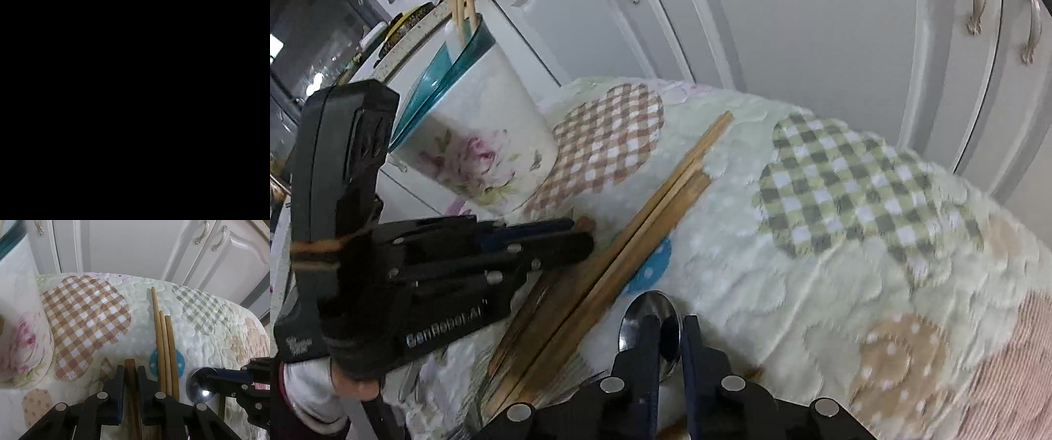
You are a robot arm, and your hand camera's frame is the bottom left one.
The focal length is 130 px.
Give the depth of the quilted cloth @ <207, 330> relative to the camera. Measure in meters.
0.172 m
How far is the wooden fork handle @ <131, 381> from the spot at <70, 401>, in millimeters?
60 mm
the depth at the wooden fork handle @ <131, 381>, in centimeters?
11.8 cm
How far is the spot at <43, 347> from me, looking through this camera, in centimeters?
9.1 cm
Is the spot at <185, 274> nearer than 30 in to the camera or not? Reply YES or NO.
YES
